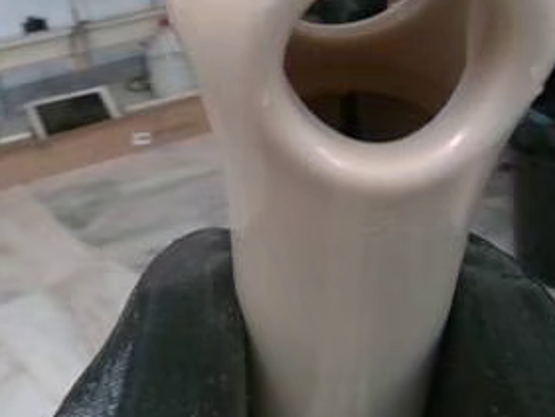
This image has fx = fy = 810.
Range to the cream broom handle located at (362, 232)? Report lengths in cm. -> I'd estimate 6.4 centimetres.
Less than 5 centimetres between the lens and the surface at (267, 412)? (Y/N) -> N
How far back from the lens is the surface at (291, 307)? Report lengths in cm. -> It's 7.1 centimetres away.
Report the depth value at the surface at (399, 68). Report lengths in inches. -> That's 2.9 inches.
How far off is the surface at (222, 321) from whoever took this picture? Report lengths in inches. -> 2.9 inches or so.
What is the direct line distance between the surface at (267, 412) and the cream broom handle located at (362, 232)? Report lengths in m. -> They're about 0.026 metres apart.
